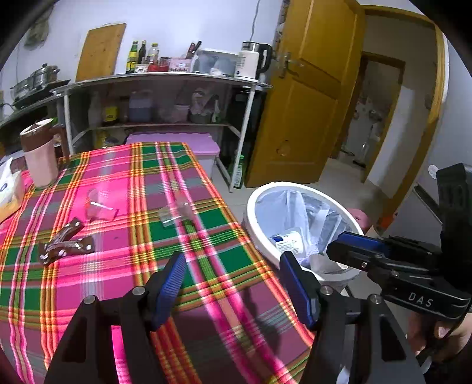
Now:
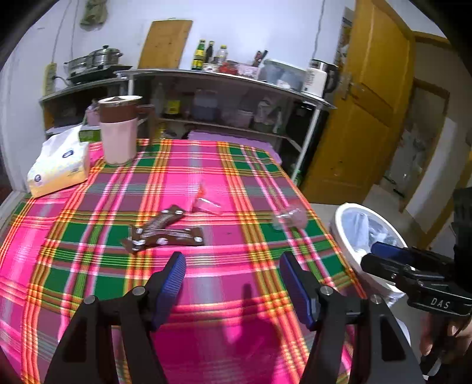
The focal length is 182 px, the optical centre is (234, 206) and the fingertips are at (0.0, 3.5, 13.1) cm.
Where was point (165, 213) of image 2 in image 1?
[67, 226]
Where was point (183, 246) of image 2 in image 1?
[79, 255]
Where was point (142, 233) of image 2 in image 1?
[46, 248]
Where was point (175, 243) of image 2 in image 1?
[72, 253]
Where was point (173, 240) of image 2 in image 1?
[69, 250]
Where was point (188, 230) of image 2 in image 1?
[80, 240]
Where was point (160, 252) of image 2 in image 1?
[62, 263]
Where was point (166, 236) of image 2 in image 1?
[64, 248]
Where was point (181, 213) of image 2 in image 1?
[78, 224]
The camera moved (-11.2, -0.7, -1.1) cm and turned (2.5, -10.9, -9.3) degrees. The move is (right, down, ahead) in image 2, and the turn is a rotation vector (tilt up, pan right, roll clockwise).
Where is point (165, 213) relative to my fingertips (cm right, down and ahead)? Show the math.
In image 1: (67, 226)
Lens distortion: too large to triangulate
Depth: about 22.7 cm
Right of the camera: about -9.0 cm
Down from the camera: about 0.8 cm
Offset = (right, down, depth) - fingertips = (-9.0, 0.8, 22.7) - (0.0, 3.5, 13.1) = (-9.0, -2.7, 9.6) cm
Would the fingertips close on that exact spot? no
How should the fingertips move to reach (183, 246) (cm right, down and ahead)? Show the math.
In image 1: (79, 255)
Lens distortion: too large to triangulate
Depth: about 20.6 cm
Right of the camera: about -6.0 cm
Down from the camera: about 4.7 cm
Offset = (right, down, depth) - fingertips = (-6.0, 4.7, 20.6) - (0.0, 3.5, 13.1) = (-6.0, 1.2, 7.5) cm
Would the fingertips close on that exact spot? no
